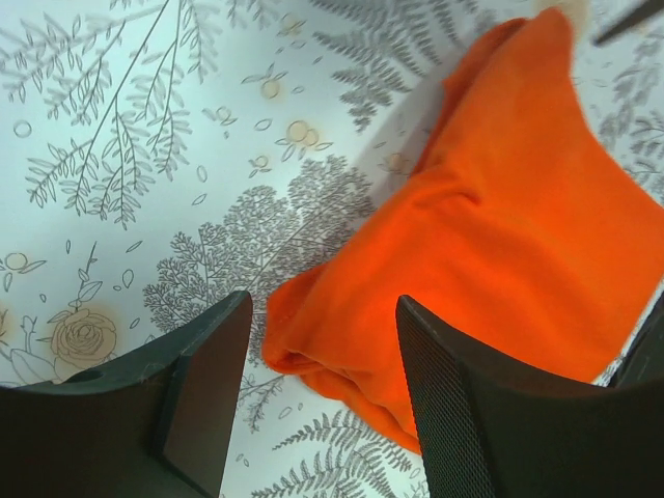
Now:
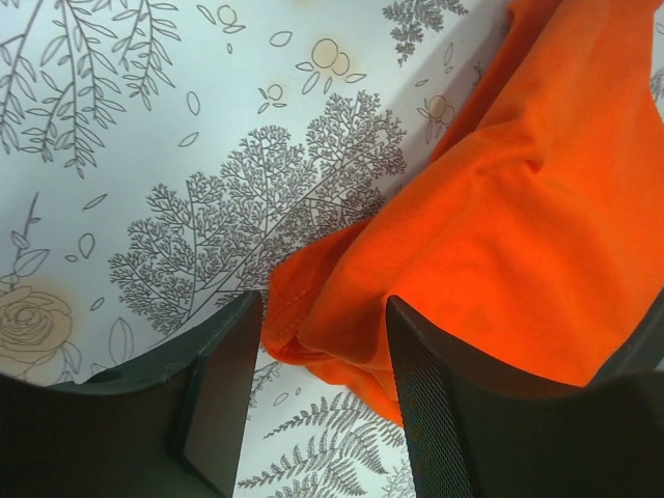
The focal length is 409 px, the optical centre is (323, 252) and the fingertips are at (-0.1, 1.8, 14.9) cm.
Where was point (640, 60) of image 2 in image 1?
[569, 111]
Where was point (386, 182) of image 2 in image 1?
[359, 223]
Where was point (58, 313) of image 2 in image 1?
[107, 330]
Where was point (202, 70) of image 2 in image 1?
[208, 151]
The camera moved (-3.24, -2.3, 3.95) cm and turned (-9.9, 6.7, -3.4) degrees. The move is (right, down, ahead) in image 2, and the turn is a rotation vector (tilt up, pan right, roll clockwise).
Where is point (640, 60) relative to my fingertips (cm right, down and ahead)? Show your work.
Same point in image 1: (569, 111)
Lens distortion: small
Corrected for the turn = (569, 111) rotated by (9.9, -6.7, 3.4) degrees = (533, 52)
Disparity in x = 533 - 640 = -107 px
Pixels from centre = 533 - 323 = 210 px
Depth = (focal length · move right - pixels from centre · move ahead) / disparity = (409 · (-3.24) - 210 · 3.95) / (-107) = (-1325.16 - 829.5) / (-107) = -2154.66 / (-107) = 20.1 cm
Right of the camera ≈ 15.8 cm
Down from the camera ≈ -9.6 cm
Offset = (right, down, depth) - fingertips = (15.8, -9.6, 20.1) - (-0.1, 1.8, 14.9) = (15.9, -11.4, 5.2) cm
If I closed now, would that point be between the fingertips? no
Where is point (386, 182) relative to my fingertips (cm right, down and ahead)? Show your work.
Same point in image 1: (359, 223)
Lens distortion: small
Corrected for the turn = (359, 223) rotated by (9.9, -6.7, 3.4) degrees = (315, 151)
Disparity in x = 315 - 386 = -71 px
Pixels from centre = 315 - 323 = -8 px
Depth = (focal length · move right - pixels from centre · move ahead) / disparity = (409 · (-3.24) - (-8) · 3.95) / (-71) = (-1325.16 - (-31.6)) / (-71) = -1293.56 / (-71) = 18.2 cm
Right of the camera = (x - centre x) · depth / focal length = (386 - 323) · 18.2 / 409 = 2.8 cm
Down from the camera = (y - centre y) · depth / focal length = (182 - 252) · 18.2 / 409 = -3.1 cm
Offset = (right, down, depth) - fingertips = (2.8, -3.1, 18.2) - (-0.1, 1.8, 14.9) = (2.9, -4.9, 3.3) cm
If I closed now, would that point be between the fingertips? no
